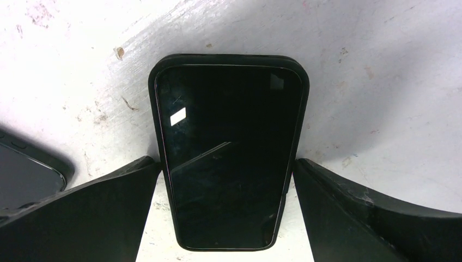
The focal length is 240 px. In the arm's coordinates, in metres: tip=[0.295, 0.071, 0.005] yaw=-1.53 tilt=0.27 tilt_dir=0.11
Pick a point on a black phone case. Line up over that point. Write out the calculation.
Black phone case: at (180, 59)
Going straight down, the gripper lands at: (224, 159)
Error right in the picture ≈ -0.018 m
Error up in the picture ≈ 0.065 m
Picture right, in the arm's axes = (cos(yaw), sin(yaw)) = (cos(-1.53), sin(-1.53)) = (0.041, -0.999)
Picture up, in the arm's axes = (-sin(yaw), cos(yaw)) = (0.999, 0.041)
Move = error right × picture right + error up × picture up = -0.018 × (0.041, -0.999) + 0.065 × (0.999, 0.041) = (0.064, 0.021) m
Goal = tip + move = (0.295, 0.071) + (0.064, 0.021) = (0.359, 0.092) m
Distance to move = √(0.064² + 0.021²) = 0.067 m
Lined up to begin with (within 0.02 m)? 0.067 ≥ 0.02, so no
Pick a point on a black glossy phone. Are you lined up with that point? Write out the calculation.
Black glossy phone: at (228, 98)
Going straight down, the gripper lands at: (224, 159)
Error right in the picture ≈ 0.003 m
Error up in the picture ≈ 0.047 m
Picture right, in the arm's axes = (cos(yaw), sin(yaw)) = (cos(-1.53), sin(-1.53)) = (0.041, -0.999)
Picture up, in the arm's axes = (-sin(yaw), cos(yaw)) = (0.999, 0.041)
Move = error right × picture right + error up × picture up = 0.003 × (0.041, -0.999) + 0.047 × (0.999, 0.041) = (0.047, -0.001) m
Goal = tip + move = (0.295, 0.071) + (0.047, -0.001) = (0.342, 0.070) m
Distance to move = √(0.047² + (-0.001)²) = 0.047 m
Lined up (within 0.02 m)? 0.047 ≥ 0.02, so no
